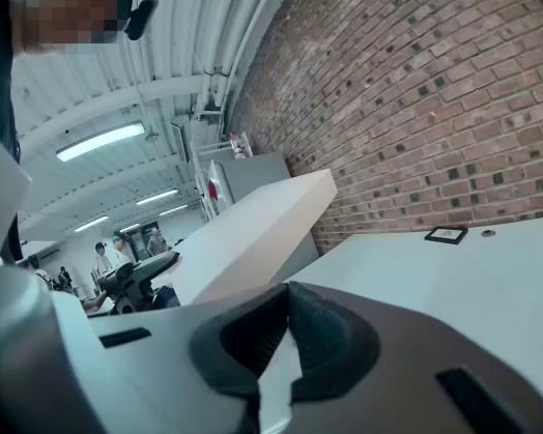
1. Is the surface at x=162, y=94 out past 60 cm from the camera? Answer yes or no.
yes
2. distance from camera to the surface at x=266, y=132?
about 140 cm
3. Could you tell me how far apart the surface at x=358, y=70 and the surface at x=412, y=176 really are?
about 58 cm
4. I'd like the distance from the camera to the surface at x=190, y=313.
about 7 cm
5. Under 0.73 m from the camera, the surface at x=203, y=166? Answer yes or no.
no
